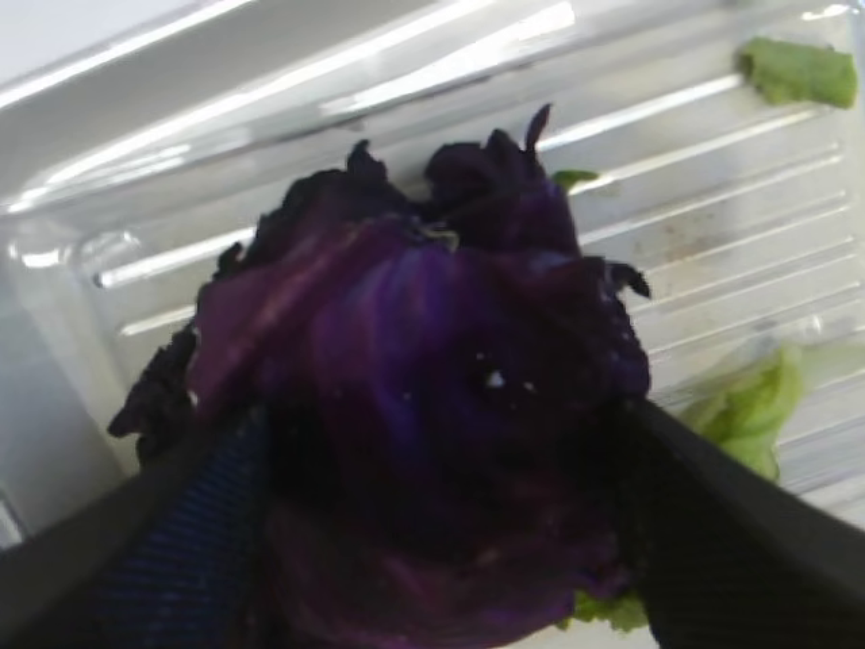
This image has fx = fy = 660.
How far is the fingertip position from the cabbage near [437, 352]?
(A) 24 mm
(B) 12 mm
A
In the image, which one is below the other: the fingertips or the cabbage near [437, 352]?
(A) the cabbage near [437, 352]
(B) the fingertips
B
